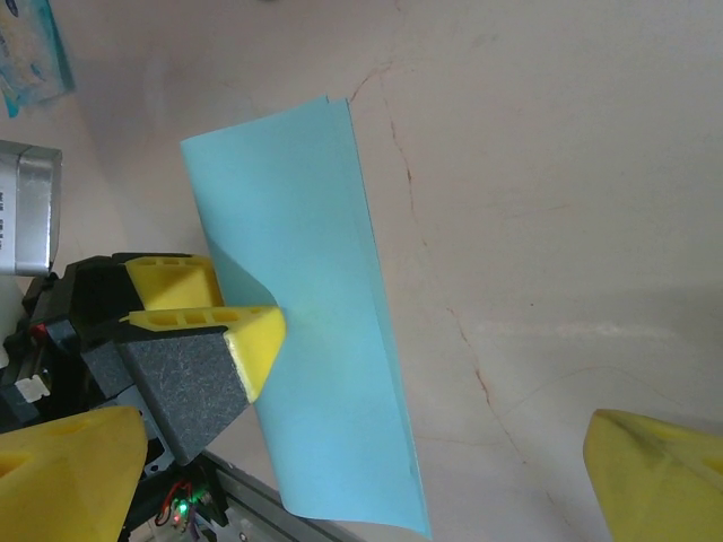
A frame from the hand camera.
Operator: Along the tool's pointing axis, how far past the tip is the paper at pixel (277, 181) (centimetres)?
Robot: roughly 11.6 cm
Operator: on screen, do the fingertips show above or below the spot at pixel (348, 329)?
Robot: below
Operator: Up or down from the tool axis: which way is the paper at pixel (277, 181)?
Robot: up
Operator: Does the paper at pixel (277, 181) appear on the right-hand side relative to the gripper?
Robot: no
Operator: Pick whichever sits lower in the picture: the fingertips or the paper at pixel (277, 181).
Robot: the fingertips
